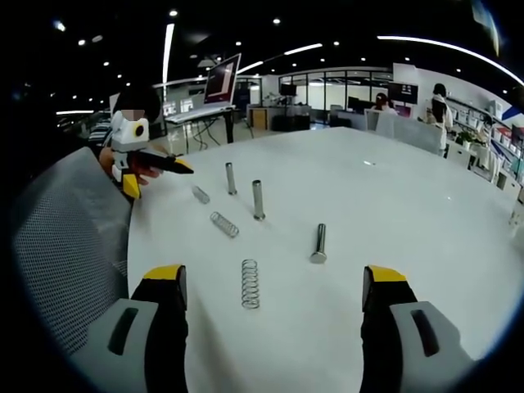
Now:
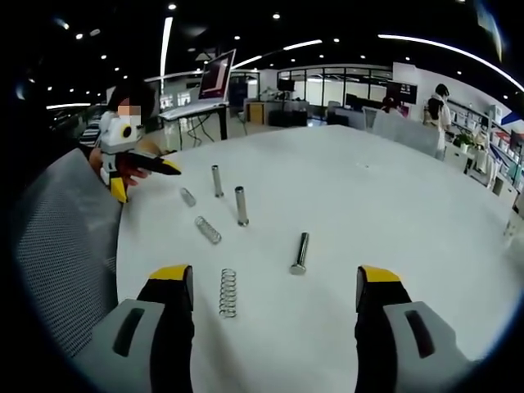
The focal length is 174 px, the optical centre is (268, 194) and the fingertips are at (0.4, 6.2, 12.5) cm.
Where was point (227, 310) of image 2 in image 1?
[250, 301]
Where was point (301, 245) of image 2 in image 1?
[319, 236]
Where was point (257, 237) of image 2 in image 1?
[274, 230]
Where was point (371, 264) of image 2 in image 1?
[378, 263]
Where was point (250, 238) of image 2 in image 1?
[267, 232]
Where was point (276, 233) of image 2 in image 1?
[292, 226]
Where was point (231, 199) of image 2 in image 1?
[245, 196]
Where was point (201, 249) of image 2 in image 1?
[218, 243]
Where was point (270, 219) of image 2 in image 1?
[285, 213]
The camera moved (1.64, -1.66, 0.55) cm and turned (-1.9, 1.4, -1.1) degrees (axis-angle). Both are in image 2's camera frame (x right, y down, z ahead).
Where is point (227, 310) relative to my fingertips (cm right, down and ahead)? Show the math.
Match in image 1: (250, 301)
Lens distortion: too large to triangulate
Estimated depth ≈ 13.7 cm
Right of the camera ≈ -4.0 cm
Down from the camera ≈ 11.2 cm
Offset = (right, down, depth) - fingertips = (-4.0, 11.2, 13.7) - (0.4, 6.2, 12.5) = (-4.4, 5.0, 1.2) cm
If I closed now, would that point be between the fingertips? no
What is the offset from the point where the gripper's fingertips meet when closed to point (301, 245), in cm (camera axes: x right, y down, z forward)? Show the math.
Match in image 1: (319, 236)
Lens distortion: too large to triangulate
Estimated depth ≈ 20.1 cm
Right of the camera ≈ 3.9 cm
Down from the camera ≈ 6.2 cm
Offset = (right, down, depth) - fingertips = (3.9, 6.2, 20.1) - (0.4, 6.2, 12.5) = (3.5, 0.0, 7.6) cm
If I closed now, would that point be between the fingertips? no
